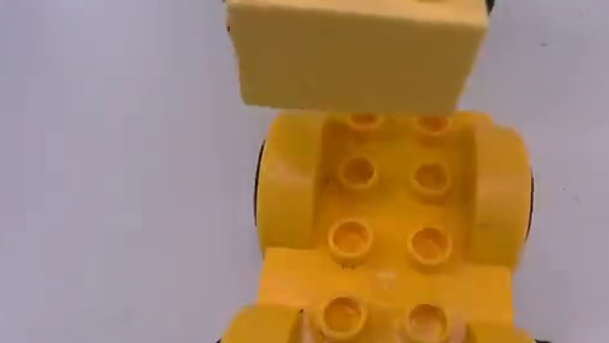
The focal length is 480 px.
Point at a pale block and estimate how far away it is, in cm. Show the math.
Position in the image: (353, 51)
Edge pixels: (226, 7), (486, 7)
Span in pixels = 486 − 226 = 260 px
Real span ≈ 3.2 cm
Distance from the camera = focal length × real span / span in pixels = 480 × 3.2 / 260 = 5.9 cm
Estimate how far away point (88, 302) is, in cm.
10.9
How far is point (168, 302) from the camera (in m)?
0.111
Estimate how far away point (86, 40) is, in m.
0.147
